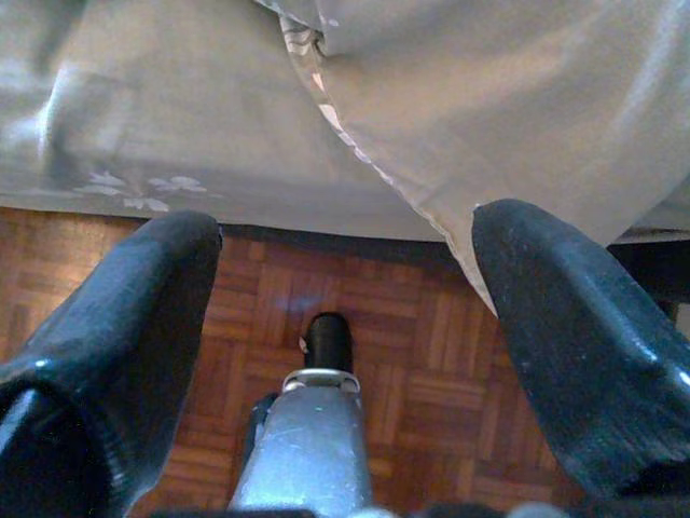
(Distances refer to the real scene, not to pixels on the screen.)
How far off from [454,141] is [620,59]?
0.227 feet

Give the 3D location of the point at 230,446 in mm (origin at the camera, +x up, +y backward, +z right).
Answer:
(-305, -685, -176)

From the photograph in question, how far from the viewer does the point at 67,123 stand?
271 millimetres

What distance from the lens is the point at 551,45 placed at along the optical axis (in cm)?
15.8

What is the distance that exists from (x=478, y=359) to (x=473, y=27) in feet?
2.00

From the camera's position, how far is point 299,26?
0.721 feet

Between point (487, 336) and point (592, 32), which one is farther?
point (487, 336)

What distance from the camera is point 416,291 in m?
0.69

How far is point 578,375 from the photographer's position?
6.5cm

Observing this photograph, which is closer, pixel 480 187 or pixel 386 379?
pixel 480 187

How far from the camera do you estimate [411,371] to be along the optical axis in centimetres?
69.0

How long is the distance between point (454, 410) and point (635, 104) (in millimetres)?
612

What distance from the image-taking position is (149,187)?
32.6cm

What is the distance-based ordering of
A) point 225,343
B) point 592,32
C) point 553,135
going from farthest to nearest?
point 225,343
point 553,135
point 592,32

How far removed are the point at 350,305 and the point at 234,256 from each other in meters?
0.20

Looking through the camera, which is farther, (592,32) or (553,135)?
(553,135)

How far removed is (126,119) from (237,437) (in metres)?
0.56

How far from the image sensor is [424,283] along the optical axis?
27.11 inches

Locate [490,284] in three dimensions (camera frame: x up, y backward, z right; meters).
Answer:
(-0.007, -0.095, 0.033)

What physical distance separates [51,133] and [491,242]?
29.3 cm

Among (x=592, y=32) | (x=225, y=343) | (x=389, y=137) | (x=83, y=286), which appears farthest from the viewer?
(x=225, y=343)

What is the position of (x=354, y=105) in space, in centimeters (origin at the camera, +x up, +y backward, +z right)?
(7.3, -21.3, 0.6)

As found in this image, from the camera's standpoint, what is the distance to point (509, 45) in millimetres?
162
